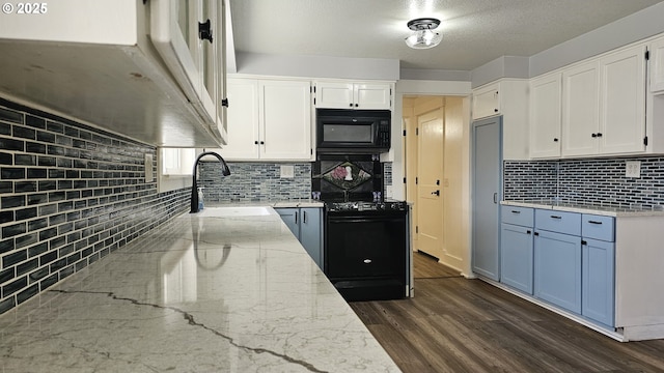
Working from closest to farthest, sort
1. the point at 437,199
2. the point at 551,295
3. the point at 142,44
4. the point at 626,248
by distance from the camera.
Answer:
the point at 142,44 < the point at 626,248 < the point at 551,295 < the point at 437,199

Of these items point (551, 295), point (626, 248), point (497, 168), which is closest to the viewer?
point (626, 248)

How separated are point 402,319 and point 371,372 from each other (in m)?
2.78

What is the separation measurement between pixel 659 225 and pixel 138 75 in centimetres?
328

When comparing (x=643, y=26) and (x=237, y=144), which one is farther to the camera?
(x=237, y=144)

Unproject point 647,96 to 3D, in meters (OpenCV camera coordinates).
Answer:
(2.12, -0.60, 2.68)

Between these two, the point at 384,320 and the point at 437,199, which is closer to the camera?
the point at 384,320

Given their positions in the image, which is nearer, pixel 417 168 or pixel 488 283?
pixel 488 283

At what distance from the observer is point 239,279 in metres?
0.85

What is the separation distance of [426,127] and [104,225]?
468 cm

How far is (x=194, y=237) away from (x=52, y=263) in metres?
0.66

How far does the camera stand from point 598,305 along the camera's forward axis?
2758mm

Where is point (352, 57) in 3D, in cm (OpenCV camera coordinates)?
(19, -121, 372)

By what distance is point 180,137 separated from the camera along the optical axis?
4.88 ft

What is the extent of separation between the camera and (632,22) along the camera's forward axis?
281 centimetres

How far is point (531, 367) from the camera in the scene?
2242 mm

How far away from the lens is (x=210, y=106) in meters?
1.05

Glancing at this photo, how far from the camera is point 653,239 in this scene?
2668 mm

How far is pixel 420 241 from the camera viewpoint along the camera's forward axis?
5648 millimetres

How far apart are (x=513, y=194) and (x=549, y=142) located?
0.58 meters

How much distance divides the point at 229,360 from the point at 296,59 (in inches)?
138

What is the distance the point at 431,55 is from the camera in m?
3.69

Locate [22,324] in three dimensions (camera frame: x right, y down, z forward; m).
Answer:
(-0.46, 0.21, 0.60)
